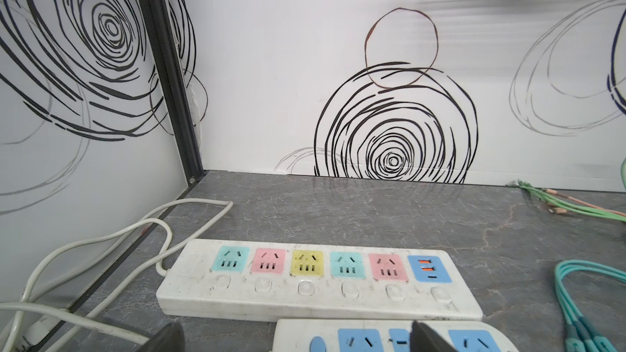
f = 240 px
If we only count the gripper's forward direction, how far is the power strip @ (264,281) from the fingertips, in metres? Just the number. 0.125
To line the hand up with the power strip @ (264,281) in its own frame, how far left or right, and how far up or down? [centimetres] left by 3.1 and down by 10.0
